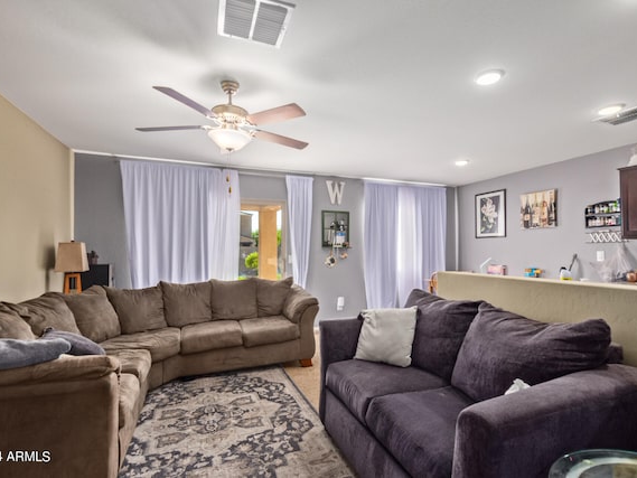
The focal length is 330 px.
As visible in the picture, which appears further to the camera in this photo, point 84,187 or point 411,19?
point 84,187

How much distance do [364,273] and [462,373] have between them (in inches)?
144

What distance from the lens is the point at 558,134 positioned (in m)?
3.26

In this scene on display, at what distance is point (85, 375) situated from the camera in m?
1.59

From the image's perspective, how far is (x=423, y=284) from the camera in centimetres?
575

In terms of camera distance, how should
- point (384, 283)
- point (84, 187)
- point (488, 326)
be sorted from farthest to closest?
1. point (384, 283)
2. point (84, 187)
3. point (488, 326)

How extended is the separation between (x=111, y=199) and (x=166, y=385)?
2.52 m

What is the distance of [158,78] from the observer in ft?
7.44

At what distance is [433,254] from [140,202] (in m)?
4.67

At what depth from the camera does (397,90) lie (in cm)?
237

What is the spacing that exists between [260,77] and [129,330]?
2772 millimetres

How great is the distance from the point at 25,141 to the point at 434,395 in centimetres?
382

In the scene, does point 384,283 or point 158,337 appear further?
point 384,283

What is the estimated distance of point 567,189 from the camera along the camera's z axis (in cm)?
419

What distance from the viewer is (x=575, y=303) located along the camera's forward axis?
176 cm

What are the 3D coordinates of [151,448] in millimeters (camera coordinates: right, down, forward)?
(-1075, 1355, 2173)

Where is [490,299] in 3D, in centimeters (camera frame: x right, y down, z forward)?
(124, 43, 231)

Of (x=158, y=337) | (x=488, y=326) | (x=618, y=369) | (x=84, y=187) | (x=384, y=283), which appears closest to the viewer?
(x=618, y=369)

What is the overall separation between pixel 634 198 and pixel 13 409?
5.14 m

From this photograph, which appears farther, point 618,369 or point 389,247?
point 389,247

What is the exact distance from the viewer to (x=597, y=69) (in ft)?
6.72

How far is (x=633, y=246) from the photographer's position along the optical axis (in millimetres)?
3535

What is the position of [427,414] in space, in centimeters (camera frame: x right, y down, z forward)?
(51, 82, 152)
